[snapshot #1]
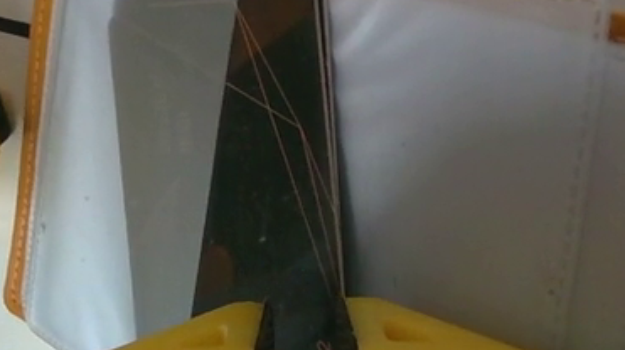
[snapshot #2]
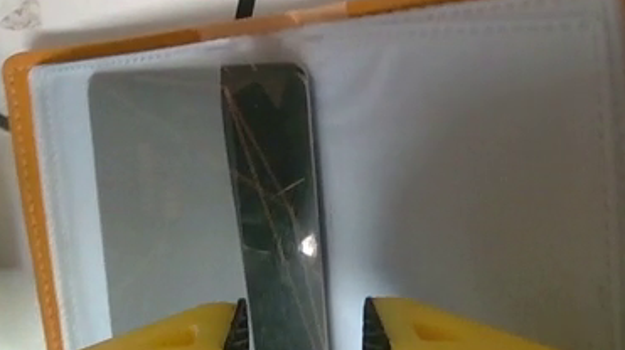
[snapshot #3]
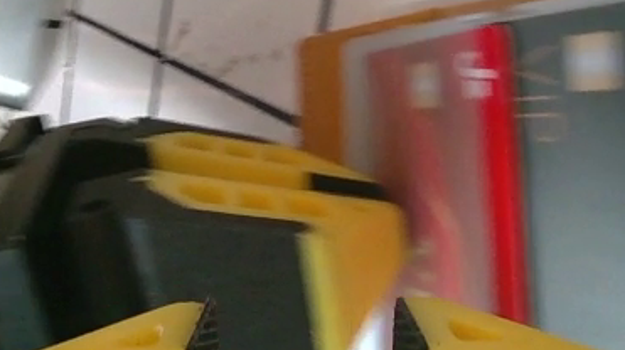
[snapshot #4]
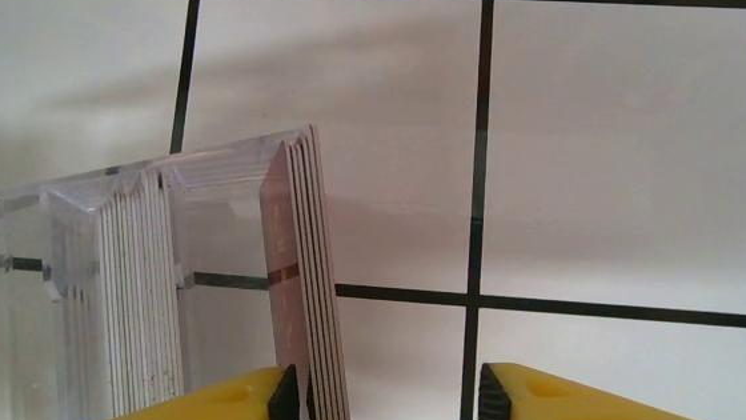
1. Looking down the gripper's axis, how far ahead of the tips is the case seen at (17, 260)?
0.08 m
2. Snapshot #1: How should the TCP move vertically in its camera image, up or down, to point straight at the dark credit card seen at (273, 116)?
Up
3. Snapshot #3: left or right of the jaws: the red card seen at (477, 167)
Right
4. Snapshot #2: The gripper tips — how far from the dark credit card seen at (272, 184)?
0.03 m
